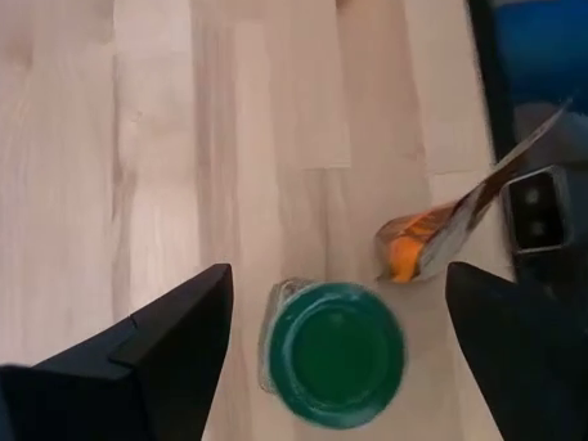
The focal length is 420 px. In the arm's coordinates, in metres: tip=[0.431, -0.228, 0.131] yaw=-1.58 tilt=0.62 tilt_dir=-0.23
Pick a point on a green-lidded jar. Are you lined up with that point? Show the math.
Green-lidded jar: pixel (335, 354)
Spot straight below the gripper: (321, 291)
Offset right in the picture ≈ 0.003 m
Offset up in the picture ≈ -0.018 m
Picture right, in the arm's axes = (cos(yaw), sin(yaw)) = (cos(-1.58), sin(-1.58)) = (-0.009, -1.000)
Picture up, in the arm's axes = (-sin(yaw), cos(yaw)) = (1.000, -0.009)
Move = offset right × picture right + offset up × picture up = 0.003 × (-0.009, -1.000) + (-0.018) × (1.000, -0.009) = (-0.018, -0.003) m
New position = tip + move = (0.431, -0.228) + (-0.018, -0.003) = (0.413, -0.231) m
Length of the move = √((-0.018)² + (-0.003)²) = 0.018 m
Lined up (within 0.02 m)? 0.018 < 0.02, so yes
